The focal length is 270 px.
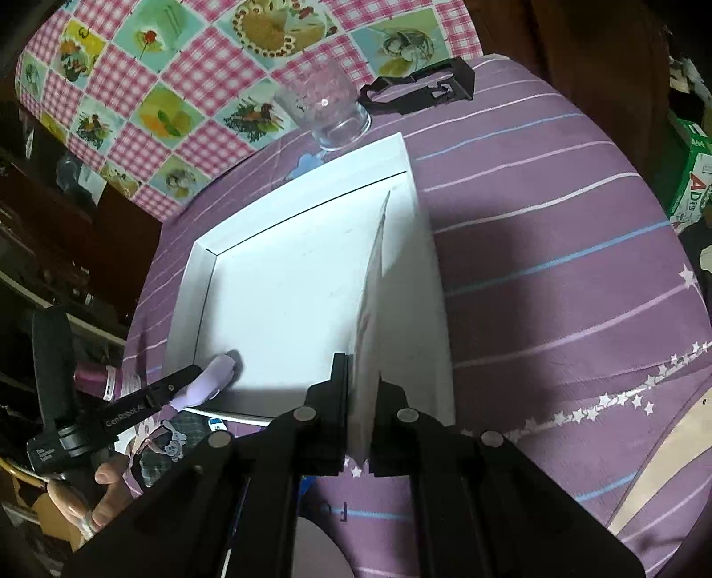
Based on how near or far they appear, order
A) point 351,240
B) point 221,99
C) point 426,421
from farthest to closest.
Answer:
1. point 221,99
2. point 351,240
3. point 426,421

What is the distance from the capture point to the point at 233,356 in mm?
228

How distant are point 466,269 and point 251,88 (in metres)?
0.39

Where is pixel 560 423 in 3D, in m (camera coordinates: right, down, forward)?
(0.100, 0.062, 0.092)

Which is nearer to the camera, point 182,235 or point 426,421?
point 426,421

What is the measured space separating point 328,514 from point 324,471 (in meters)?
0.10

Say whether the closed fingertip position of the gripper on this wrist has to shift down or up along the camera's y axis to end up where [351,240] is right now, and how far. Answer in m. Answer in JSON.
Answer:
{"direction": "up", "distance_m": 0.077}

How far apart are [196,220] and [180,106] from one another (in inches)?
8.96

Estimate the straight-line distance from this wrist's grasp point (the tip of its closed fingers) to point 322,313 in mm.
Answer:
72

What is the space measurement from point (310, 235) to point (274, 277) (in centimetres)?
5.0

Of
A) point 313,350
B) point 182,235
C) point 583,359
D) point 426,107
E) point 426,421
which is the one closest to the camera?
point 426,421

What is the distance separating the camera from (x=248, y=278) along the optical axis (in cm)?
26.0

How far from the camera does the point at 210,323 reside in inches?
10.72

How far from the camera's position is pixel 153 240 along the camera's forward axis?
66.1 centimetres

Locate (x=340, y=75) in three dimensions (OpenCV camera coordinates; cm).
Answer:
(-1.3, -22.7, 21.8)

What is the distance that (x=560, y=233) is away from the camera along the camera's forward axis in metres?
0.13

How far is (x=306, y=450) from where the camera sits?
69 mm

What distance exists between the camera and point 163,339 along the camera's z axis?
0.34 meters

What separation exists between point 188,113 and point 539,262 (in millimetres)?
500

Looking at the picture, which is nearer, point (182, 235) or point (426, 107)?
point (426, 107)

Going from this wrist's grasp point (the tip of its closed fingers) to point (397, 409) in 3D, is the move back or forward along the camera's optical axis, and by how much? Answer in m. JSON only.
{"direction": "back", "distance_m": 0.046}

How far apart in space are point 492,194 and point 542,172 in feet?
0.15

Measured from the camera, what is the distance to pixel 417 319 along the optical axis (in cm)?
15.7

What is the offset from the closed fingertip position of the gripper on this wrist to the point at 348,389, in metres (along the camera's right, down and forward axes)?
(-0.003, -0.002, -0.036)

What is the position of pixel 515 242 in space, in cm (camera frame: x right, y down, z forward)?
(9.7, -3.0, 14.1)

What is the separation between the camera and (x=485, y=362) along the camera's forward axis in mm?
126
